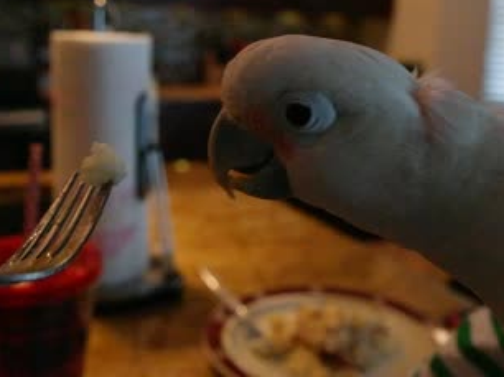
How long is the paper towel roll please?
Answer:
27.8 cm.
